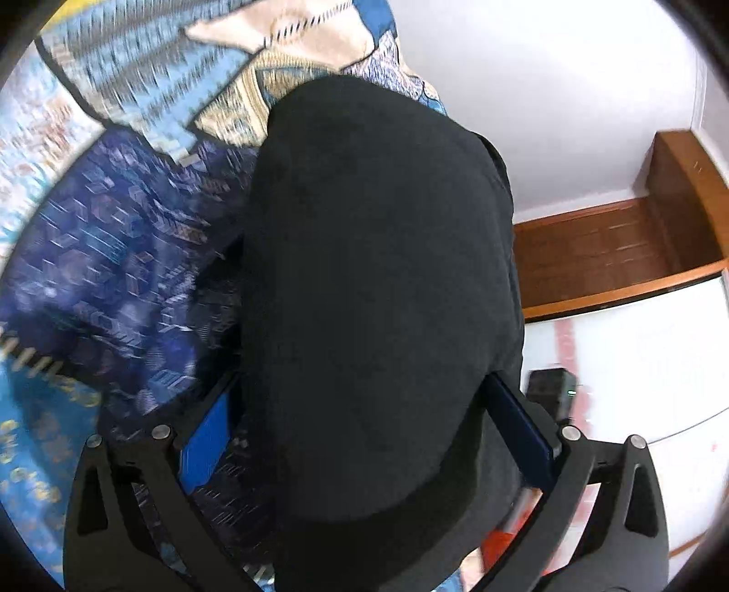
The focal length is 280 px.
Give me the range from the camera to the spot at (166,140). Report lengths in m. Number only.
0.132
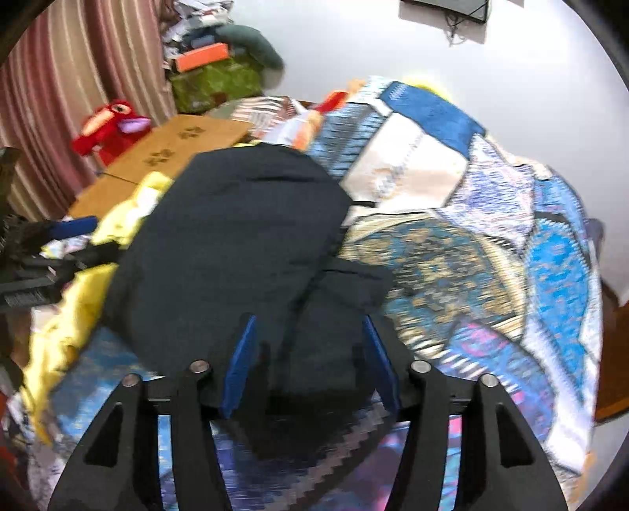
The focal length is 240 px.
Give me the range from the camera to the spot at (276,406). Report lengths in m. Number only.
0.139
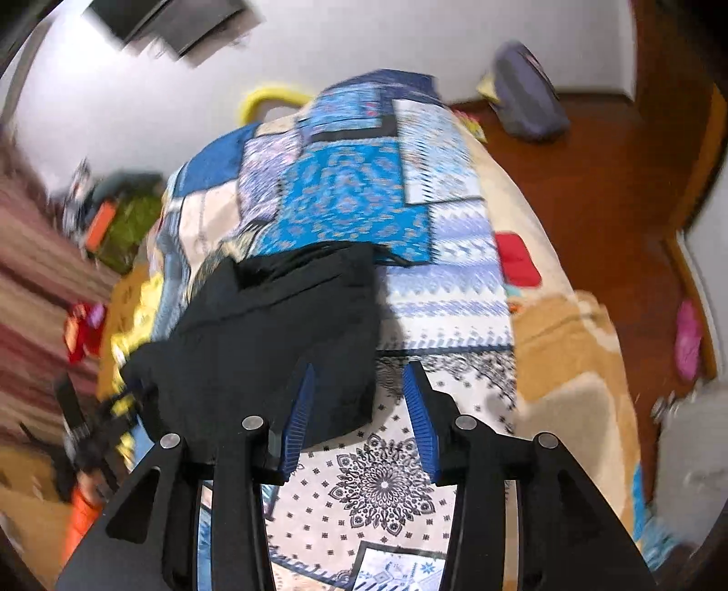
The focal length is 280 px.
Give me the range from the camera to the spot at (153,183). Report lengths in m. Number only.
1.316
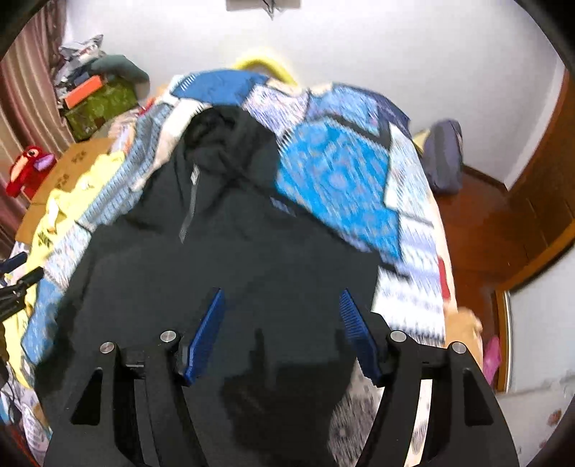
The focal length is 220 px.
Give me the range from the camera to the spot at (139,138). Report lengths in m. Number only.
0.442
